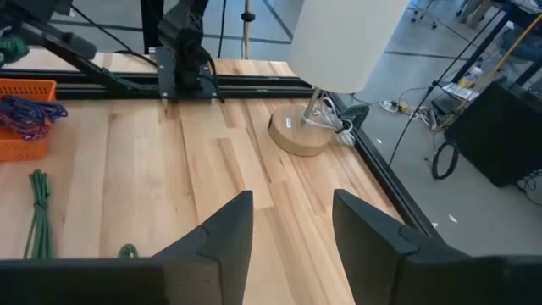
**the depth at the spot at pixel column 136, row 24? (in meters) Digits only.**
2.527

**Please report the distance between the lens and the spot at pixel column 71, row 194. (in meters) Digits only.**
0.421

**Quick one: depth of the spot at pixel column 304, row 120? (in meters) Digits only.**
0.609

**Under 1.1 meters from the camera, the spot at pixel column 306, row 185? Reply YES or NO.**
YES

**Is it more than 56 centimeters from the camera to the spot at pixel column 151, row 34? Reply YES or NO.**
YES

